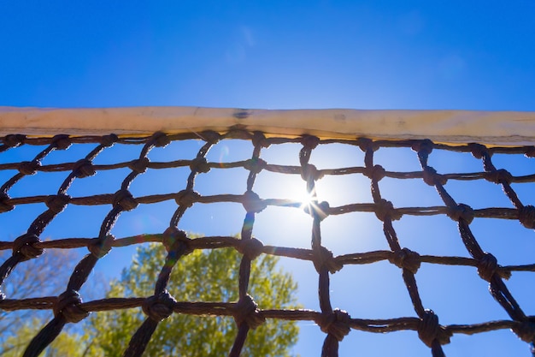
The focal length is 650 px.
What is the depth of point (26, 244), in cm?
36.0
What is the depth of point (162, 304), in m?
0.31
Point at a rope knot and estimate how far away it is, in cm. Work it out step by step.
Location: (70, 306)
Endpoints: (59, 295), (82, 319)
Span in the image = √((82 − 59)² + (319 − 295)²) = 33 px
Actual span ≈ 1.6 cm
Distance from the camera = focal length × actual span ÷ span in the image = 650 × 1.6 ÷ 33 = 31.5 cm
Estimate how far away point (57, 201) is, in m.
0.40
